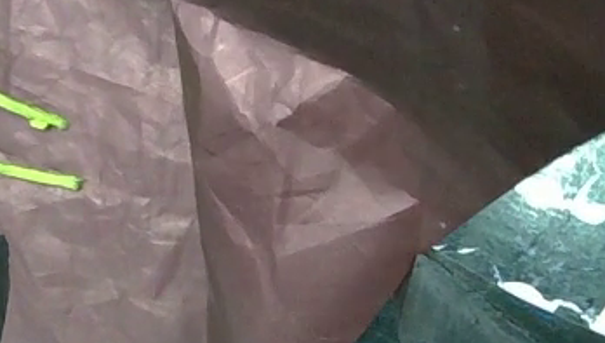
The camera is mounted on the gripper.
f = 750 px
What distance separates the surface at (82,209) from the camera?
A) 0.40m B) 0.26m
B) 0.26m

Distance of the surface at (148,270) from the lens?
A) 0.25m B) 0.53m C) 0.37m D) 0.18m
A) 0.25m

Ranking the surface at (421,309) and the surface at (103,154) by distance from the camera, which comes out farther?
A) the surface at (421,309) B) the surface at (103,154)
B) the surface at (103,154)

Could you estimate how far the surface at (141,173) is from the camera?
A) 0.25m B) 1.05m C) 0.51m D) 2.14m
A) 0.25m

